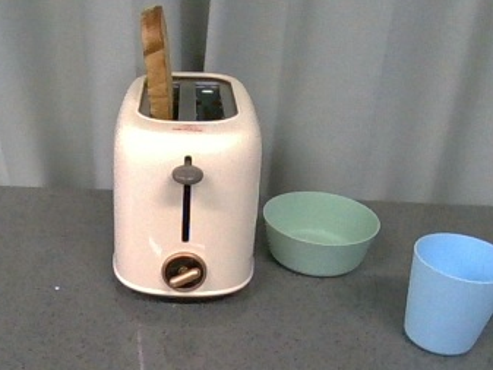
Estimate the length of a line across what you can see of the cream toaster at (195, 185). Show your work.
Physical size ≈ 12.2 cm
Edges: (113, 183), (258, 187)
Size in pixels = √((258 - 113)² + (187 - 183)²) = 145 px
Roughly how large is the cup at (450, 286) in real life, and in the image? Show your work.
Physical size ≈ 10.5 cm
Edges: (421, 347), (475, 238)
Size in pixels = √((475 - 421)² + (347 - 238)²) = 122 px
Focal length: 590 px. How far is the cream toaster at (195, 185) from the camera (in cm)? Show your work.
Distance = focal length × physical size / size in pixels = 590 × 12.2 / 145 = 49.6 cm
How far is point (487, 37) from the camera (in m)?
0.651
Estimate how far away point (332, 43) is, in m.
0.650
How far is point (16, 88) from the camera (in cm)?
69.6
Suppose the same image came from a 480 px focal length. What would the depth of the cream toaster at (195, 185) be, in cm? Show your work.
Distance = focal length × physical size / size in pixels = 480 × 12.2 / 145 = 40.4 cm
